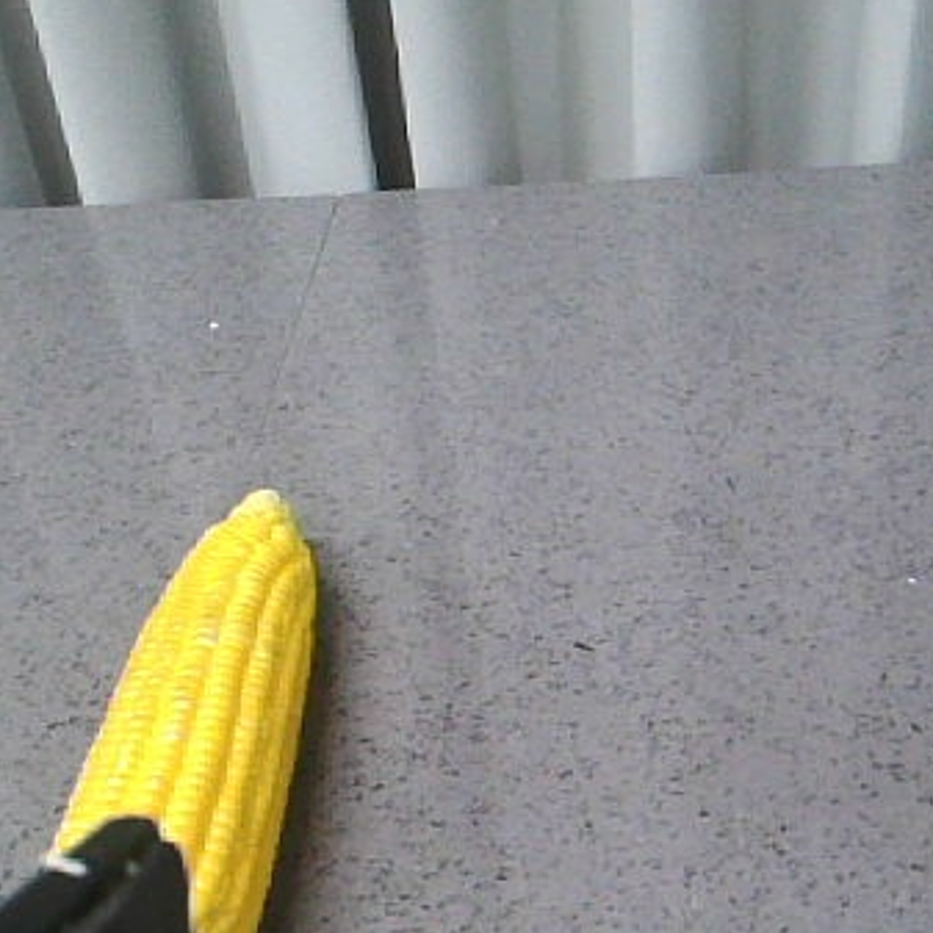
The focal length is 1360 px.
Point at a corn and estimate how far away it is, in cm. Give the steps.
Pixel: (195, 748)
Edges: (112, 706), (293, 766)
Apparent span = √((293 − 112)² + (766 − 706)²) = 191 px
Real span ≈ 4.7 cm
Depth = focal length × real span ÷ apparent span = 1360 × 4.7 ÷ 191 = 33.5 cm
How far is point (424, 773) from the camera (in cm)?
37.5
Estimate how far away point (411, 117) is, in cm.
69.6
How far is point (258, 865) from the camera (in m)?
0.316
